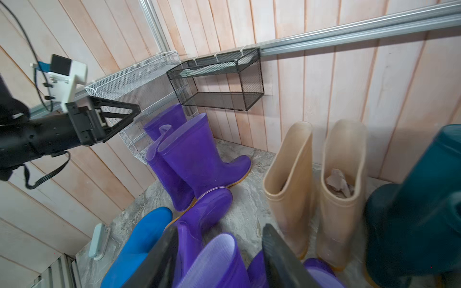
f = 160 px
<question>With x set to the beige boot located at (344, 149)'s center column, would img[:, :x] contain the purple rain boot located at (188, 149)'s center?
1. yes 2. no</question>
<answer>1.</answer>
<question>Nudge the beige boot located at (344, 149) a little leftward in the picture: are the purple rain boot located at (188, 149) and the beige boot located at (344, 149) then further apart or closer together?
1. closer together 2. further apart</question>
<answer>1.</answer>
